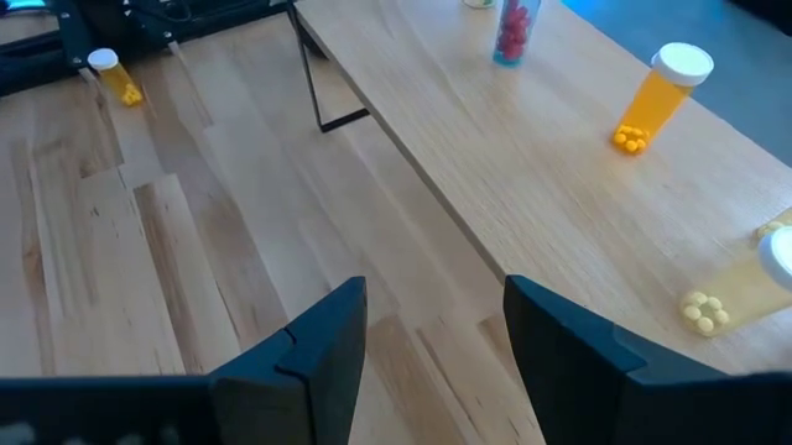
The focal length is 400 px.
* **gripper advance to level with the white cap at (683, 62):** 121 millimeters.
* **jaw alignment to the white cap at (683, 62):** 130 millimeters right, 62 millimeters up.
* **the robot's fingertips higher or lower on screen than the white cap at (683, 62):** Lower.
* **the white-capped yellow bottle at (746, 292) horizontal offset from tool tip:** 128 millimeters right.
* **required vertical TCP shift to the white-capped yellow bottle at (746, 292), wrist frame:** 27 millimeters down.
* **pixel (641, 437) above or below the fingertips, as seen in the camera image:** Below.
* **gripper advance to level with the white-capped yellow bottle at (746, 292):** 46 millimeters.
